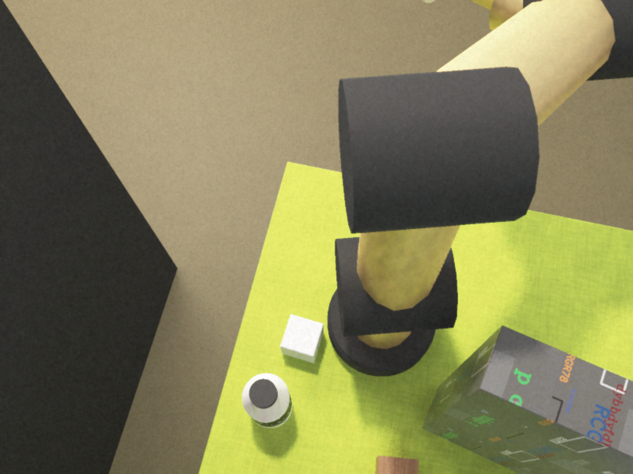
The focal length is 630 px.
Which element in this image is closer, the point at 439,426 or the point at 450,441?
the point at 439,426

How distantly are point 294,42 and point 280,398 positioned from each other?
4.473ft

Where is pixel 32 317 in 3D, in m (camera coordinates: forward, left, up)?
(0.935, 0.419, -0.120)

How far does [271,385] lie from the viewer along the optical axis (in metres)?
0.675

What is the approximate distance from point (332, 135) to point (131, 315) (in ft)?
2.382

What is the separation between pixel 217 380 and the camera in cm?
146.8

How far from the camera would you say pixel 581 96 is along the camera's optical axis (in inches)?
68.85

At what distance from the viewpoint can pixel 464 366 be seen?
60.9 centimetres

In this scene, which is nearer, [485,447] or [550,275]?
[485,447]

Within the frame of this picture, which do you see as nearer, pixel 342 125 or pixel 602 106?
pixel 342 125

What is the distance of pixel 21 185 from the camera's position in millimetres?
836

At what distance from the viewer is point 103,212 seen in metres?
1.094

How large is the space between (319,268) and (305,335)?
109 mm

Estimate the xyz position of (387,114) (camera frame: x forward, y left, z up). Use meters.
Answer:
(0.373, -0.042, 0.072)

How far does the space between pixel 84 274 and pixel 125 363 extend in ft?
1.151

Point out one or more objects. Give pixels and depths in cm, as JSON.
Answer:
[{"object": "block", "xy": [302, 338], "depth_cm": 75.9}, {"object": "bottle", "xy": [267, 400], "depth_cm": 66.9}]

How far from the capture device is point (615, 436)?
0.462 m

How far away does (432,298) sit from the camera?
23.76 inches
